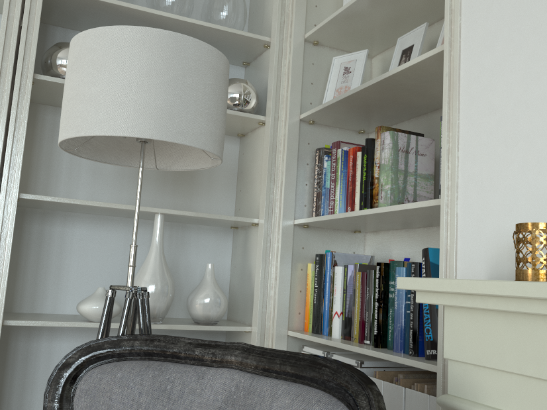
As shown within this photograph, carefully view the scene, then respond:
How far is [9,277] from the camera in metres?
2.18

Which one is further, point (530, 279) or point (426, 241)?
point (426, 241)

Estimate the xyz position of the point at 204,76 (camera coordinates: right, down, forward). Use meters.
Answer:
(-0.17, -0.32, 1.45)

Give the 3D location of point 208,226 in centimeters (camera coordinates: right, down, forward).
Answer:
(-28, 9, 252)

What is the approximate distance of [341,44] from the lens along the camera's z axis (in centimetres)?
234

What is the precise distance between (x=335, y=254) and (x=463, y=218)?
2.57 feet

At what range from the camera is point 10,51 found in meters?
1.89

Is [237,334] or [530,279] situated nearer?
[530,279]

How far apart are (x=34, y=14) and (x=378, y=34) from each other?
1227mm

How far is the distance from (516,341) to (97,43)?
1.11m

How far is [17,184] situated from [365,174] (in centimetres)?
112

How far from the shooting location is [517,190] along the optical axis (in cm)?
120

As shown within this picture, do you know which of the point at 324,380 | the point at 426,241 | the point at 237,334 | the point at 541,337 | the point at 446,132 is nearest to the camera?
the point at 541,337

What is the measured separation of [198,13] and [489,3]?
156 cm

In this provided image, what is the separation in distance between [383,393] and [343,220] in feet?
1.95

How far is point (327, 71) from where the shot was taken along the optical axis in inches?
93.0

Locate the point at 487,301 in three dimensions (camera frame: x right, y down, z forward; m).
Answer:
(0.35, 0.16, 0.97)

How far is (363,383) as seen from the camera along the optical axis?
1.00 meters

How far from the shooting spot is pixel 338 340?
190 centimetres

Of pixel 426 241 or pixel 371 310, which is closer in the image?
pixel 371 310

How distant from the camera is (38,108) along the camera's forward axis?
2273mm

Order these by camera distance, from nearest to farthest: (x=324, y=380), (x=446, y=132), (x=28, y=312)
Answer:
(x=324, y=380) < (x=446, y=132) < (x=28, y=312)

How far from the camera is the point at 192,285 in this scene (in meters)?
2.47
